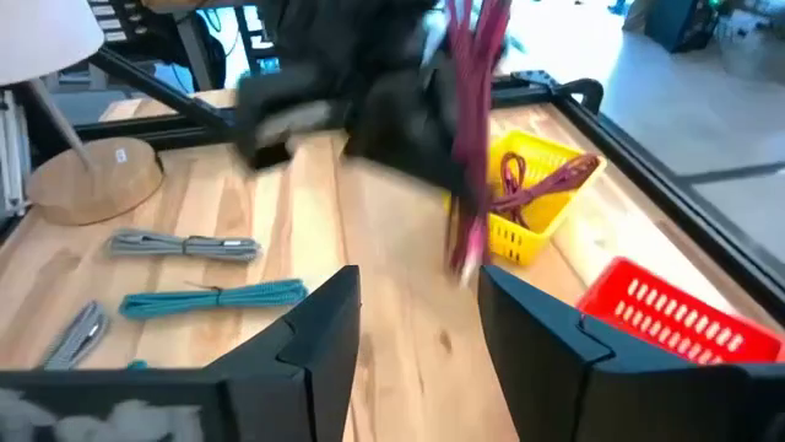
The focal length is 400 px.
Q1. Can you tell me the distance from the gripper's fingers to the yellow plastic basket at column 530, row 197? Roughly is fine. Use a full sentence.
A1. From the end effector fingertips to the yellow plastic basket at column 530, row 197 it is 31 cm.

